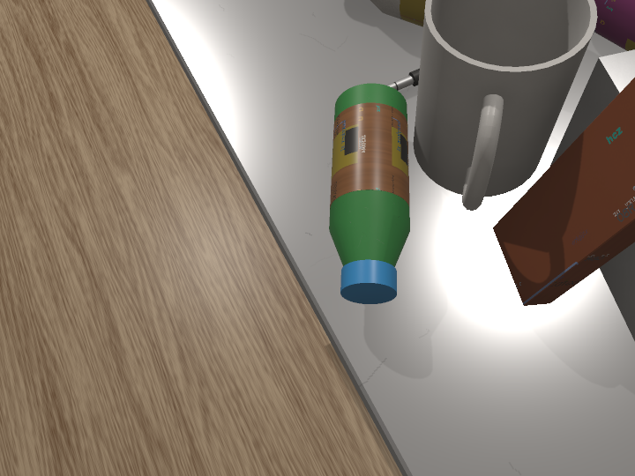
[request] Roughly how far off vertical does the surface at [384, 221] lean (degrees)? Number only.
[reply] 58
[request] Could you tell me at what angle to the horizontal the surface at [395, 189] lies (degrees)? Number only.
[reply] 40
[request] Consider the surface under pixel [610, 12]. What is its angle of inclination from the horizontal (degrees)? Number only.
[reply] 76
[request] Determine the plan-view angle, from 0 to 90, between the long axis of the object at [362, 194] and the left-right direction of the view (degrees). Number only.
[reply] 87
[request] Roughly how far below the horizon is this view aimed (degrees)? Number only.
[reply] 62
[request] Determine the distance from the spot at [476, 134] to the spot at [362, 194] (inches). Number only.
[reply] 2.7
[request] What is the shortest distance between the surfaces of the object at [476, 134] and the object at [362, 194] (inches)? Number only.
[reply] 0.2
